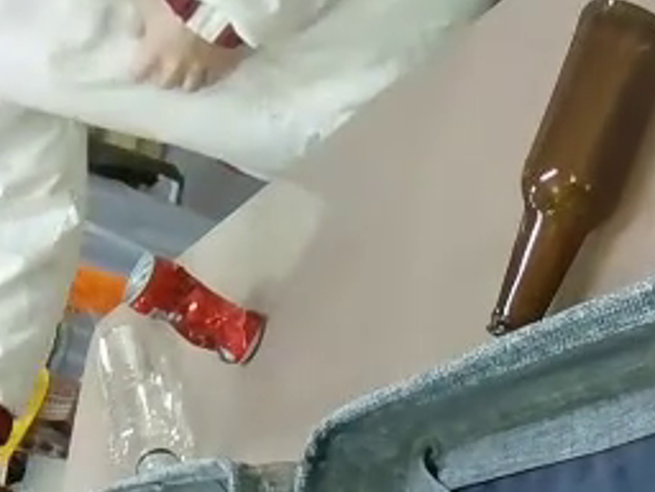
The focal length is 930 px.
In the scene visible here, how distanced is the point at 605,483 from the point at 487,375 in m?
0.082

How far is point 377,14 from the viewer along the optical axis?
813 mm

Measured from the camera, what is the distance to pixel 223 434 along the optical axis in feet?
2.740

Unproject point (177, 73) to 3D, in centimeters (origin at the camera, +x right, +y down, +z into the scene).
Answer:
(-12.8, -15.1, 78.4)

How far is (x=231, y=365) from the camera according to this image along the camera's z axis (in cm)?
86.8

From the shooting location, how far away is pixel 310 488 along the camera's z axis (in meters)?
0.510

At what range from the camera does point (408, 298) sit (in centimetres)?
64.8

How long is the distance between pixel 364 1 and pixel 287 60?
0.089 metres

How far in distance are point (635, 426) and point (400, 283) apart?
0.878 feet

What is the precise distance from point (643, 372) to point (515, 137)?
0.237 meters

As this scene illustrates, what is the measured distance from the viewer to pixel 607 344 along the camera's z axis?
0.381 meters

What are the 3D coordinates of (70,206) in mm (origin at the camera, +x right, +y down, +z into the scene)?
(-258, -44, 909)

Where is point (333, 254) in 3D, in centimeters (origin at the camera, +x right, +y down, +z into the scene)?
(0.5, 0.7, 76.7)

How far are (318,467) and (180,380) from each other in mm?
479

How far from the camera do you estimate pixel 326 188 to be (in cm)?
82.1

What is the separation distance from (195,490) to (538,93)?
38.6cm

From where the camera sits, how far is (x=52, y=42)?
78.2 centimetres

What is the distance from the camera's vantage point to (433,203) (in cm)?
66.1
